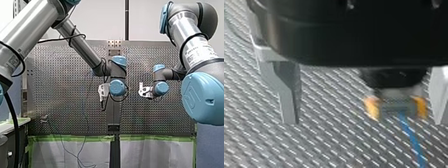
### depth of the held connector at column 391, row 106
0.426 m.

### Give me the depth of the surface at column 414, row 152.
0.482 m.

### Depth estimate for the surface at column 372, row 144, please.
0.483 m.

### Guess how far the surface at column 367, row 120 is from the lens.
0.519 m.

### The surface at column 414, row 152 from the surface at column 367, row 120, distance?
0.077 m.

